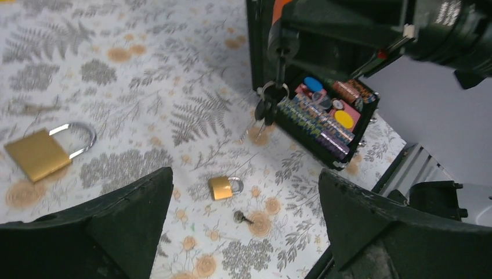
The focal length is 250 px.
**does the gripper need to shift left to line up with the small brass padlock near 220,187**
yes

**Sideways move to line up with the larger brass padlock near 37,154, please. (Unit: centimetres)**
left 28.2 centimeters

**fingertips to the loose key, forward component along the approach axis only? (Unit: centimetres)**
8.4 centimeters

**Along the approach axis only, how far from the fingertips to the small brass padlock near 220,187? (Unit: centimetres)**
12.3 centimeters

